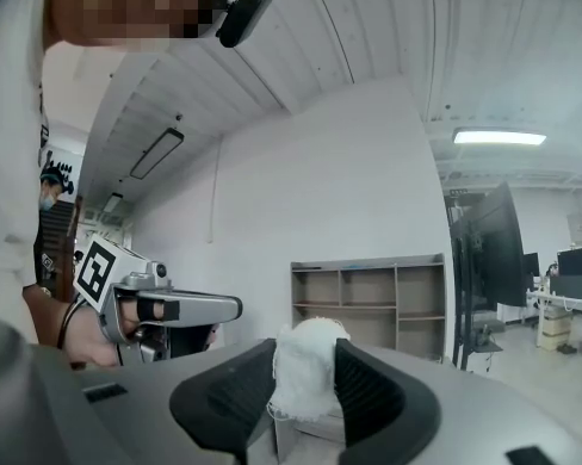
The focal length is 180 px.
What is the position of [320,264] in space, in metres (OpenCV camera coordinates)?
(0.192, 0.208, 1.157)

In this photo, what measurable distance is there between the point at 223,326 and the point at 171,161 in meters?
2.374

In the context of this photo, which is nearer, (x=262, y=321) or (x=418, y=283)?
(x=418, y=283)

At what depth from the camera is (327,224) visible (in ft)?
3.901

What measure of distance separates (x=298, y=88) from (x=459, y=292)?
7.780ft

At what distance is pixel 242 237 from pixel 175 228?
1.246 m

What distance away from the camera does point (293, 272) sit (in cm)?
113.5

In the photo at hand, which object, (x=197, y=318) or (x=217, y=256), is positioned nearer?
(x=197, y=318)

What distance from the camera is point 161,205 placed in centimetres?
254.8

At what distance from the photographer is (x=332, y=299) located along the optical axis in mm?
1078

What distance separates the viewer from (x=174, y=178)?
2483 millimetres

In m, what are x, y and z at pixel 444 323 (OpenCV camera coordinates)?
(0.777, 0.454, 0.650)

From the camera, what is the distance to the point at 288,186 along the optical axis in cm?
140.9

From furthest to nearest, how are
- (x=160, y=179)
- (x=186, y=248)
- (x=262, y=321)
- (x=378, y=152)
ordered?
1. (x=160, y=179)
2. (x=186, y=248)
3. (x=262, y=321)
4. (x=378, y=152)

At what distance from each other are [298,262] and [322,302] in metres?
0.308

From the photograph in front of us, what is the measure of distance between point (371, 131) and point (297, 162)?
610 millimetres

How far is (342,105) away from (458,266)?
1.728 meters

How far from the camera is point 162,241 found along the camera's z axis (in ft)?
7.589

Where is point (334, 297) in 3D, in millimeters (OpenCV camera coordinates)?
(275, 415, 1074)

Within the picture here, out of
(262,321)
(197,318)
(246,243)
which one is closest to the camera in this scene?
(197,318)

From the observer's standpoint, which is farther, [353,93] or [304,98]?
[304,98]

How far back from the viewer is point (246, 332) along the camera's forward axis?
1348 mm

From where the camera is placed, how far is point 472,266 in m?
0.944
